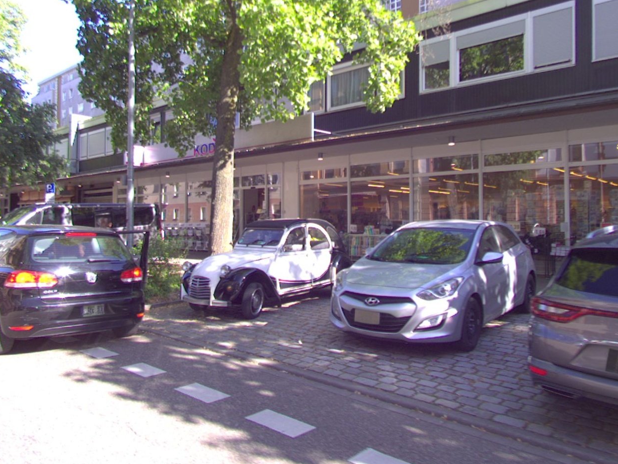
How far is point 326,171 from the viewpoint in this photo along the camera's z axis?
17.4m

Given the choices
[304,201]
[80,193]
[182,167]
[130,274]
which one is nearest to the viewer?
[130,274]

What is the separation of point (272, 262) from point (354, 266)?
1.82 metres

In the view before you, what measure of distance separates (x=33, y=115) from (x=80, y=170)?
9.33 meters

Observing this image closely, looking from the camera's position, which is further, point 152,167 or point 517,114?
point 152,167

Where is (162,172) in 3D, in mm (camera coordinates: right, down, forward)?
(-6370, -2522, 21411)

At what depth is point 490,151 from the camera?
1325 cm

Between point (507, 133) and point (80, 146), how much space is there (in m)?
26.1

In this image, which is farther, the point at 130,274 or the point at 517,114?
the point at 517,114

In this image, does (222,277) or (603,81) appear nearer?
(222,277)

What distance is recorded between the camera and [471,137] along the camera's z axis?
1306 centimetres

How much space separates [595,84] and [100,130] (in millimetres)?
25309

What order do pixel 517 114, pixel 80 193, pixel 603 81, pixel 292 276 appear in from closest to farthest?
pixel 292 276
pixel 517 114
pixel 603 81
pixel 80 193

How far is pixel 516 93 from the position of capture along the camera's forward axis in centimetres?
1279

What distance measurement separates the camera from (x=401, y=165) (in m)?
17.0

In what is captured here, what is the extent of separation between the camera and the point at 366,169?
18135 mm

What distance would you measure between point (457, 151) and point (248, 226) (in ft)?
24.5

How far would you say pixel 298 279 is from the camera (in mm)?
8494

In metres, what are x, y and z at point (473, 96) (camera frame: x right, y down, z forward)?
(4.53, -3.63, 13.53)

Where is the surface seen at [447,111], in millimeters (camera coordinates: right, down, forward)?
(3986, -3367, 14087)

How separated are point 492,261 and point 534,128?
6742 mm

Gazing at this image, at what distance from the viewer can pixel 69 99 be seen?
257ft

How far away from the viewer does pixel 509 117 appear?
423 inches
